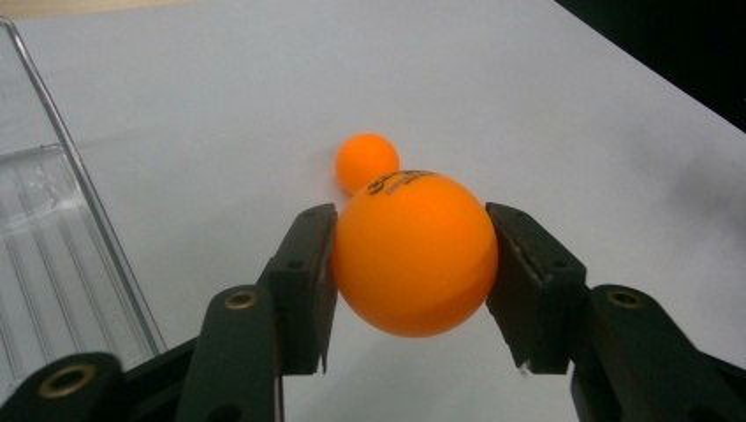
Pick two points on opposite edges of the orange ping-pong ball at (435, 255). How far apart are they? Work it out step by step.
Actual size ≈ 3.4 cm
Opposite edges: (332, 247), (495, 261)
Size in pixels = √((495 - 332)² + (261 - 247)²) = 164 px
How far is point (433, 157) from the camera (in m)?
0.286
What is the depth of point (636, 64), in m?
0.484
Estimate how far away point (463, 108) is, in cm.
33.1
